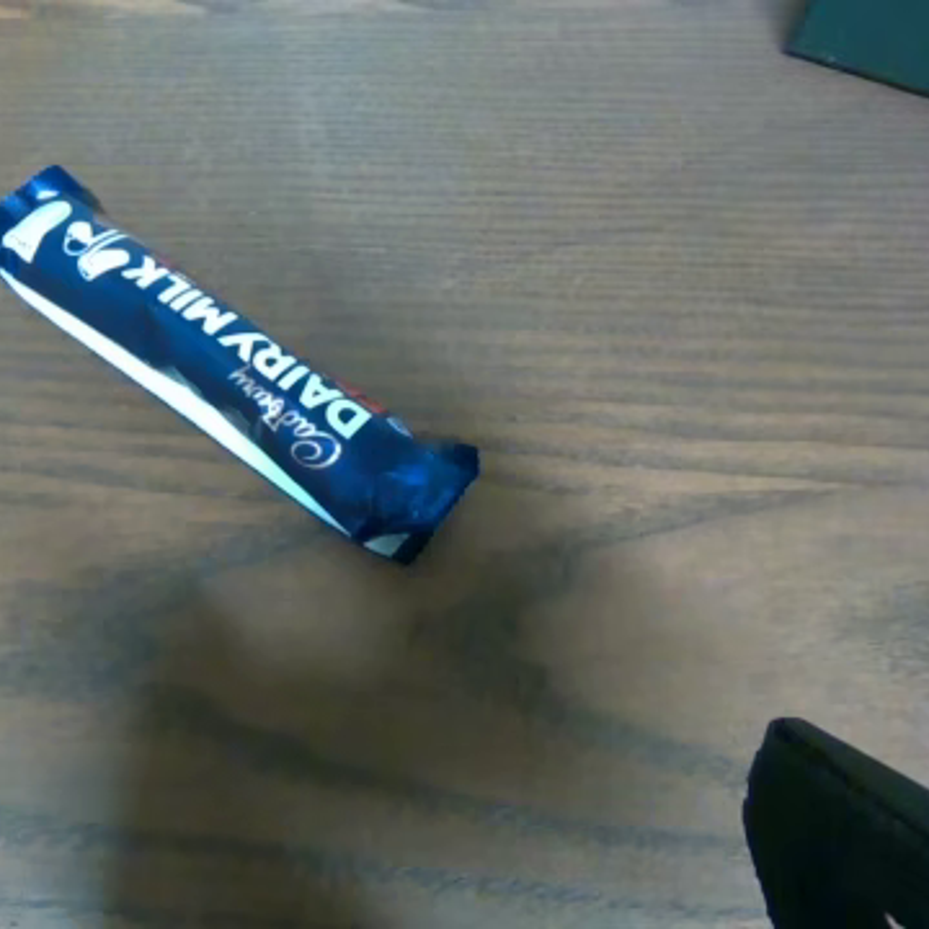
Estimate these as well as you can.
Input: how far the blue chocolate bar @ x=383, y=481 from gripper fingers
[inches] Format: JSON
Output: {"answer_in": 4}
